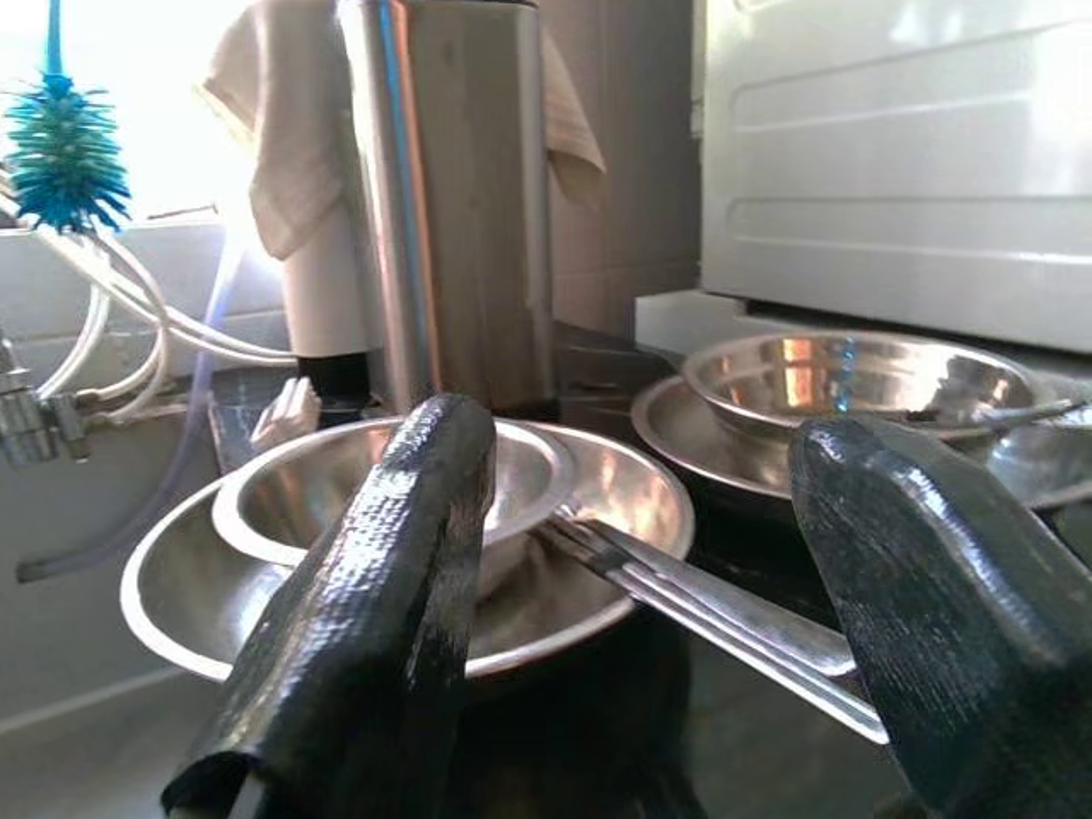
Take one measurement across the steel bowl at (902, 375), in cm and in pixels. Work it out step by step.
Physical size ~ 13.3 cm
Endpoints: (702, 395), (1016, 364)
Apparent size = sqrt((1016 - 702)**2 + (395 - 364)**2) = 316 px
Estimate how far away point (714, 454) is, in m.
0.315
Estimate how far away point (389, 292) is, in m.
0.395
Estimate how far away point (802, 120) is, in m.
0.494
